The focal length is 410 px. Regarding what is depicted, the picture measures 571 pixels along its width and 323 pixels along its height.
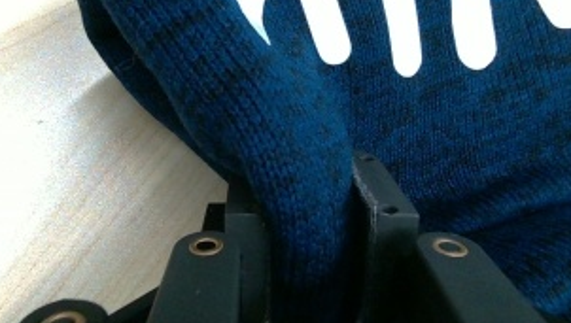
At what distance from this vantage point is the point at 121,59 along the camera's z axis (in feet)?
0.304

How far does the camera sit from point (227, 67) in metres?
0.075

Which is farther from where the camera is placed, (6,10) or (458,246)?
(6,10)

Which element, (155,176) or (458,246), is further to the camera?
(155,176)

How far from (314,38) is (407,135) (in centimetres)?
3.4

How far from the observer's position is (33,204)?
0.098 m

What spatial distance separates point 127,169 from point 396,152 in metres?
0.071

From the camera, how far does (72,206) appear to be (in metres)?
0.101

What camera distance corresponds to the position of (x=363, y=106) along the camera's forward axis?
0.101 metres

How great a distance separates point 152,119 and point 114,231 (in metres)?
0.033

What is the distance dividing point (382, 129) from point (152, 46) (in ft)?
0.192

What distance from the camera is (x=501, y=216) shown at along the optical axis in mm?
111

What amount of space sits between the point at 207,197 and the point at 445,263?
0.066 metres

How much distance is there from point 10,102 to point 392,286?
0.103 meters

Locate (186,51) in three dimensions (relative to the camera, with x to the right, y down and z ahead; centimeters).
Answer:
(-1.8, -2.0, 7.4)

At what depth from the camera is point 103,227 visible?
102 mm

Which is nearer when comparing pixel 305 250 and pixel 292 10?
pixel 305 250

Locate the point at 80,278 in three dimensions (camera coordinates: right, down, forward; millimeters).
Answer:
(-50, 28, 97)

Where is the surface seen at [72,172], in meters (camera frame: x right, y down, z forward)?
(-0.055, 0.003, 0.103)

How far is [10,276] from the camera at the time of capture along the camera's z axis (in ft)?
0.301

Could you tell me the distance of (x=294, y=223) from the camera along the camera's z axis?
0.257ft
